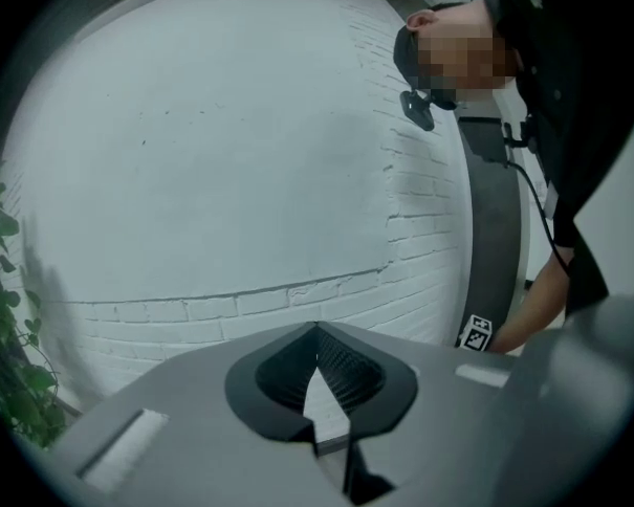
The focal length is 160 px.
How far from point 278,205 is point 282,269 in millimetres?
136

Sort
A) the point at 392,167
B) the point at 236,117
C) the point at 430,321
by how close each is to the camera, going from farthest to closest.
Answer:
the point at 430,321, the point at 392,167, the point at 236,117

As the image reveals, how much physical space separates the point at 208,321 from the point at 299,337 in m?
0.346

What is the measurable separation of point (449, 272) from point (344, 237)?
49.5 cm

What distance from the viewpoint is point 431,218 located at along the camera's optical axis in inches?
17.52

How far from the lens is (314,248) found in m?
0.351

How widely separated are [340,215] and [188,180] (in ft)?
1.108

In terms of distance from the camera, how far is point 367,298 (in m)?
0.412

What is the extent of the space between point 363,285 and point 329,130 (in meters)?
0.398

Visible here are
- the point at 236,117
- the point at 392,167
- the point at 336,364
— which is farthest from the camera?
the point at 392,167

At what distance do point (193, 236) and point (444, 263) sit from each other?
76.9 cm

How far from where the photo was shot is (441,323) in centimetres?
54.6

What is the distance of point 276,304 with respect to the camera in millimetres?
348

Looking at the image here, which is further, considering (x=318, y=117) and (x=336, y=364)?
(x=318, y=117)

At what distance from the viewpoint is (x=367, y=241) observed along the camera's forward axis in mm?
385

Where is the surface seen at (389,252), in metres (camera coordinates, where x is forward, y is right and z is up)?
(0.411, 0.199, 0.001)

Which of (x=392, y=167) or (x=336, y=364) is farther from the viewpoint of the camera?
(x=392, y=167)

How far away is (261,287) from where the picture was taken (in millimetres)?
333

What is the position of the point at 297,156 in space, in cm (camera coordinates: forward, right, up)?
(30.8, -4.4, 21.0)

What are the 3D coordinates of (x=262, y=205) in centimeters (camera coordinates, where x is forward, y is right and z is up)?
(30.7, -11.2, 9.7)

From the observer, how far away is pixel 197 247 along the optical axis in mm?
283

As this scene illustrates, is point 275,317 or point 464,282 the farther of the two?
point 464,282

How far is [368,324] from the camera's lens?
425mm
